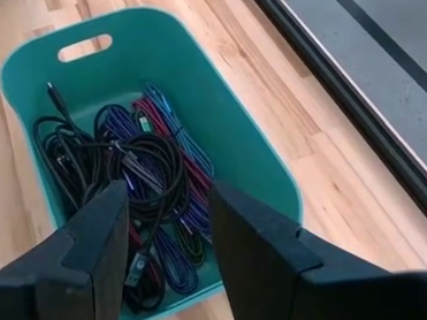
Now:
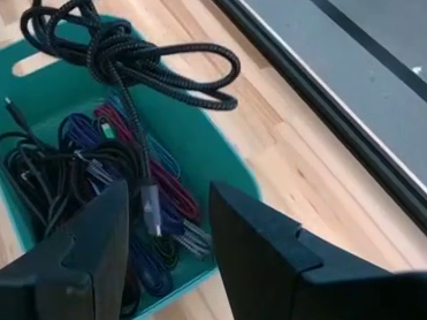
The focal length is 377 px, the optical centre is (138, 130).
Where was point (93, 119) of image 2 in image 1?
[131, 111]
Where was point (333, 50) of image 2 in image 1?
[367, 65]
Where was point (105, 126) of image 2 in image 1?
[142, 119]
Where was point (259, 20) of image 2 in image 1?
[304, 27]
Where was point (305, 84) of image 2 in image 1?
[347, 96]
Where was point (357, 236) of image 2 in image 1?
[390, 256]
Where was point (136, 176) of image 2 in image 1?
[172, 171]
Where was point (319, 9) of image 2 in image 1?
[357, 23]
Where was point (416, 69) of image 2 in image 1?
out of view
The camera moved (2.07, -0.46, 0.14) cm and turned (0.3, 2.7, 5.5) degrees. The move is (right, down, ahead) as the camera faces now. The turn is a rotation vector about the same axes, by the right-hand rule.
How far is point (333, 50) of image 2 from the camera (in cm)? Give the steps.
In image 1: (367, 65)
Lens distortion: small
With the camera's turn undone = (367, 65) rotated by (-0.3, -2.7, -5.5) degrees = (336, 49)
Shift in x = 336 - 333 = 3 px, too small to triangulate
Estimated depth ≈ 157.6 cm
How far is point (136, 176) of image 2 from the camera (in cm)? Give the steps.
In image 1: (172, 171)
Lens distortion: small
With the camera's turn undone = (172, 171) rotated by (-0.3, -2.7, -5.5) degrees = (158, 170)
Shift in x = 158 - 136 = 22 px
Pixels from centre = 158 - 138 = 20 px
Depth = (focal length · move right - pixels from centre · move ahead) / shift = (377 · 2.07 - 20 · 0.14) / 22 = (780.39 - 2.8) / 22 = 777.59 / 22 = 35.3 cm
